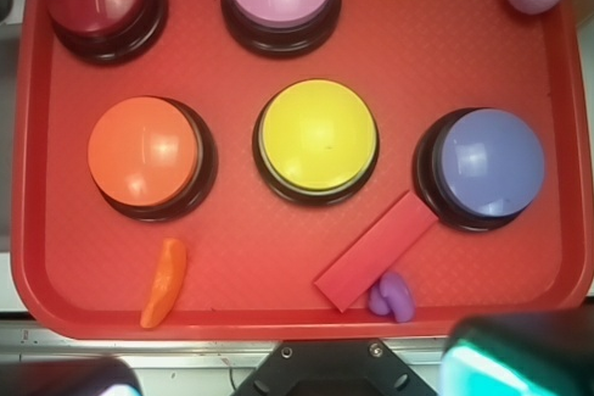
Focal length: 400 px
1. What's the camera depth reading for the yellow button seen at x=319, y=139?
0.251m
2. How broad is the yellow button seen at x=319, y=139?
0.080m
